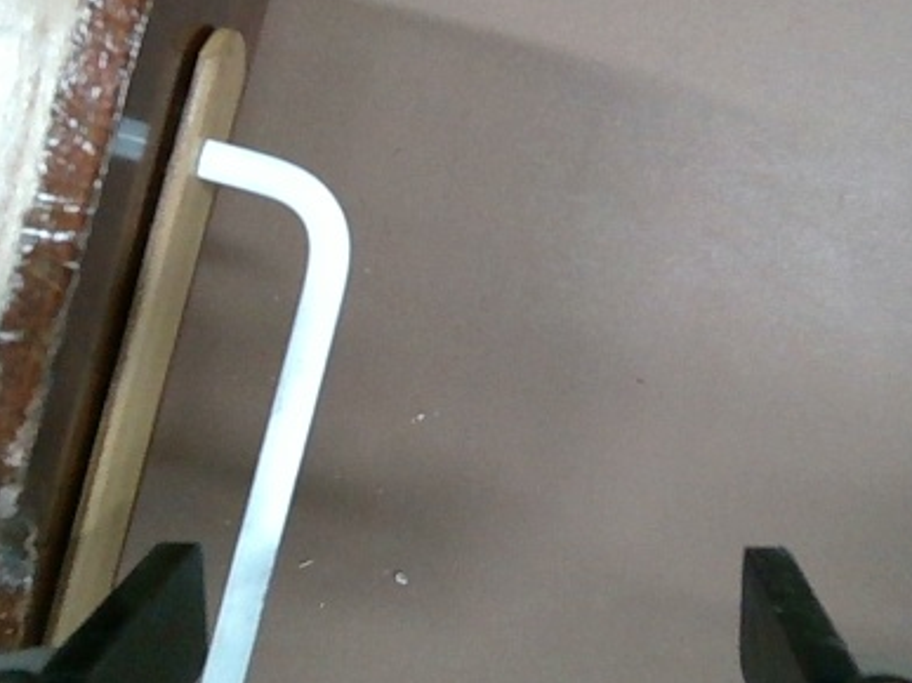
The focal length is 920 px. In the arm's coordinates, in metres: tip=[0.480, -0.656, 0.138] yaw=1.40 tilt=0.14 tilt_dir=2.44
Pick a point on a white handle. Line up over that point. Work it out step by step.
White handle: at (279, 453)
Where the gripper would land: (470, 449)
Error right in the picture ≈ -0.052 m
Error up in the picture ≈ 0.011 m
Picture right, in the arm's axes = (cos(yaw), sin(yaw)) = (cos(1.40), sin(1.40)) = (0.170, 0.985)
Picture up, in the arm's axes = (-sin(yaw), cos(yaw)) = (-0.985, 0.170)
Move = error right × picture right + error up × picture up = -0.052 × (0.170, 0.985) + 0.011 × (-0.985, 0.170) = (-0.020, -0.049) m
Target = tip + move = (0.480, -0.656) + (-0.020, -0.049) = (0.460, -0.705) m
Length of the move = √((-0.020)² + (-0.049)²) = 0.053 m
Lined up already (within 0.02 m)? 0.053 ≥ 0.02, so no
